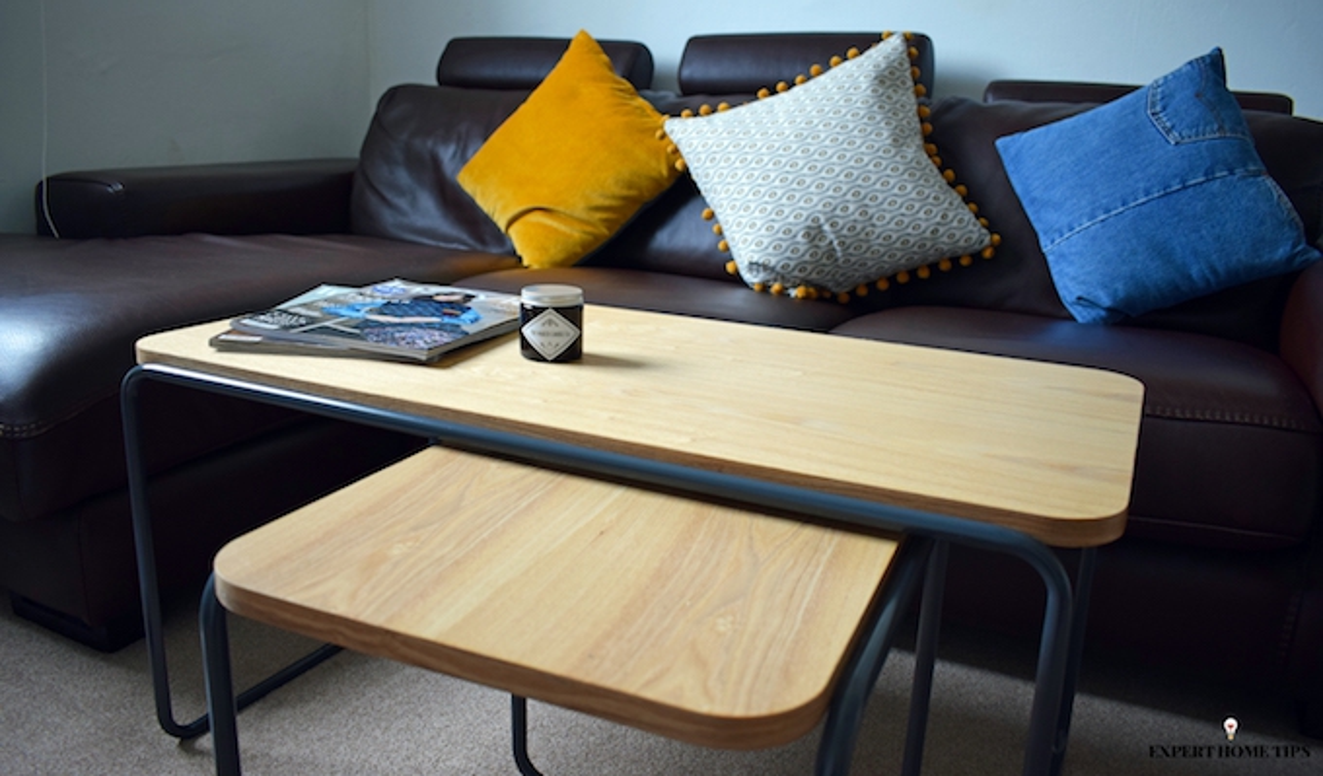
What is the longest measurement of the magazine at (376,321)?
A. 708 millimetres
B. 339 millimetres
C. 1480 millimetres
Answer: B. 339 millimetres
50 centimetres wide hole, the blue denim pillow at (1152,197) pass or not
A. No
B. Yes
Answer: B. Yes
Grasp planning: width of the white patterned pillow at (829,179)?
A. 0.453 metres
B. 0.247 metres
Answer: A. 0.453 metres
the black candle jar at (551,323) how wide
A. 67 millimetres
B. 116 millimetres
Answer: A. 67 millimetres
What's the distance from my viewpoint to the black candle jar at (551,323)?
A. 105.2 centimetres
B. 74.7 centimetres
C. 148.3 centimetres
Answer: C. 148.3 centimetres
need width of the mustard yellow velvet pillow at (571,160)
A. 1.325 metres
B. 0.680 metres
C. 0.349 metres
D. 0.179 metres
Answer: C. 0.349 metres
